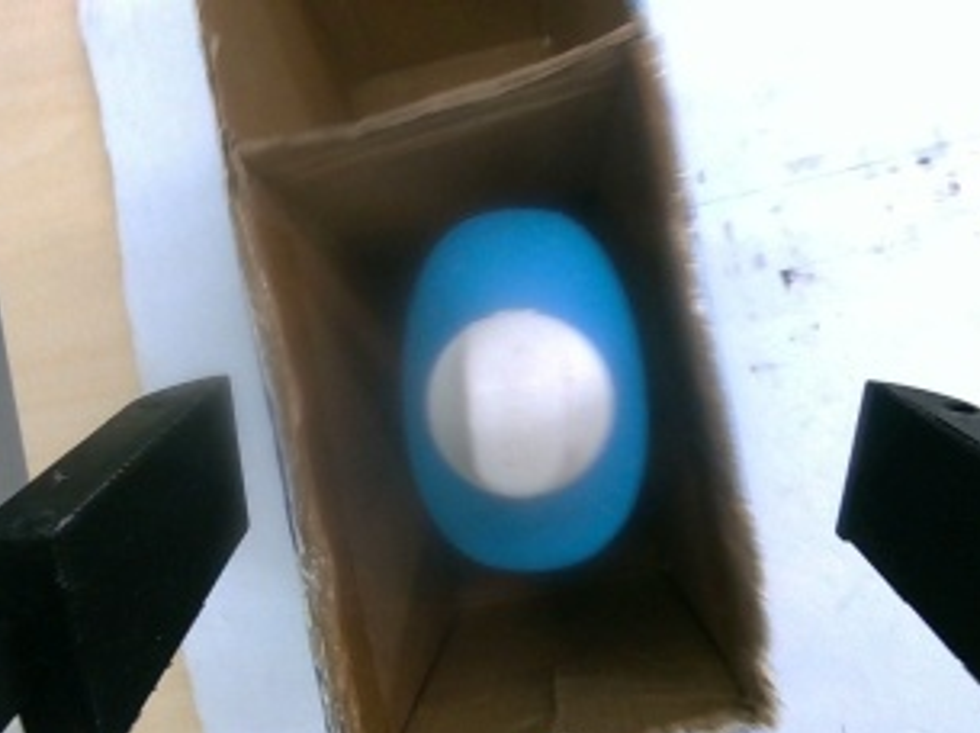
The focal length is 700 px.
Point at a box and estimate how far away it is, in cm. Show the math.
Pixel: (419, 110)
Edge pixels: (272, 404), (702, 326)
Size in the image = sqrt((702 - 272)^2 + (404 - 326)^2) = 437 px
Actual size ≈ 9.7 cm
Distance from the camera = focal length * actual size / size in the image = 700 * 9.7 / 437 = 15.5 cm
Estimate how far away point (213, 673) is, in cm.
32.7
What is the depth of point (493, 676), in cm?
20.6
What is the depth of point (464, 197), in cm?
21.1
